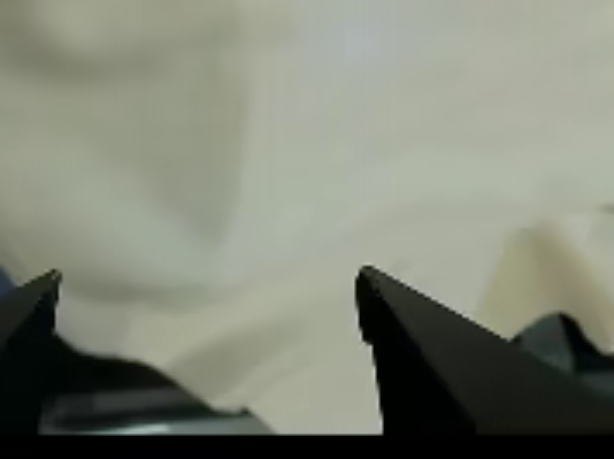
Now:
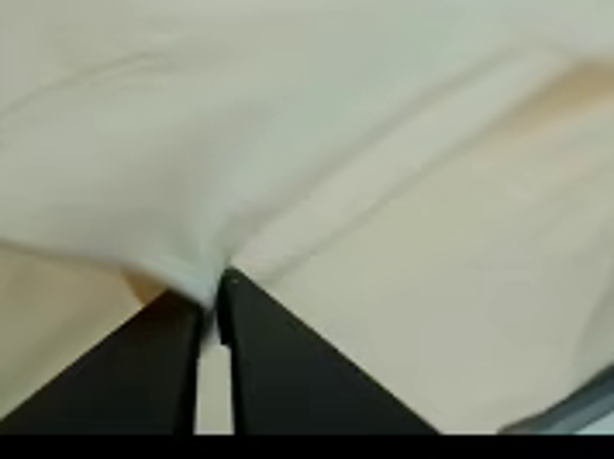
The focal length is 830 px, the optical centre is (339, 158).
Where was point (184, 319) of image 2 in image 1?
on the gripper
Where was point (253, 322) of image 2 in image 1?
on the gripper
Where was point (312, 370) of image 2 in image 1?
on the gripper
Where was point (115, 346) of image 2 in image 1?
on the gripper
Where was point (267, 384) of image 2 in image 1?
on the gripper
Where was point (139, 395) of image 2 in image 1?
on the gripper
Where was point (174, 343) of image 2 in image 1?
on the gripper
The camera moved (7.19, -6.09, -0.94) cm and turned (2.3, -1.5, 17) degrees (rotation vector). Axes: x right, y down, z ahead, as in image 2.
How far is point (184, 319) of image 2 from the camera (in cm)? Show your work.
In image 1: it moves with the camera, so can't triangulate
Depth ≈ 13.5 cm
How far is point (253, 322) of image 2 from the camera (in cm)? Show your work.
In image 1: it moves with the camera, so can't triangulate
Depth ≈ 13.3 cm
